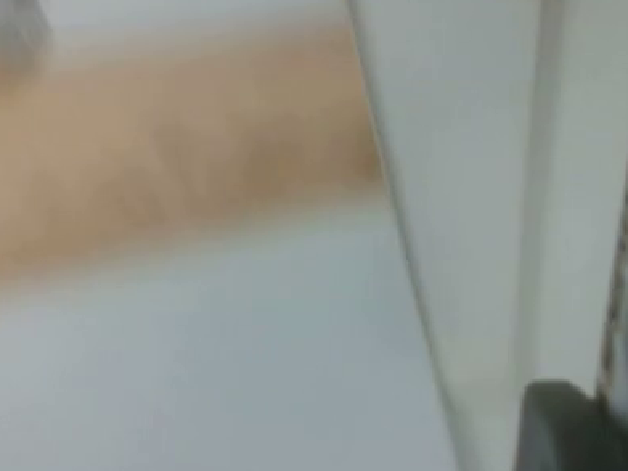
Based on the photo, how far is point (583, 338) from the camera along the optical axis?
0.246 meters

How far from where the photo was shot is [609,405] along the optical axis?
0.345ft

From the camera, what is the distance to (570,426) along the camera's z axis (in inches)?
3.97

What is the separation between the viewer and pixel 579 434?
0.098 m

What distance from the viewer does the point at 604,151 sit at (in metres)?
0.250

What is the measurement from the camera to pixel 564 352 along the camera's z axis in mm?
246

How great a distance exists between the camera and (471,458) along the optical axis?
0.797ft
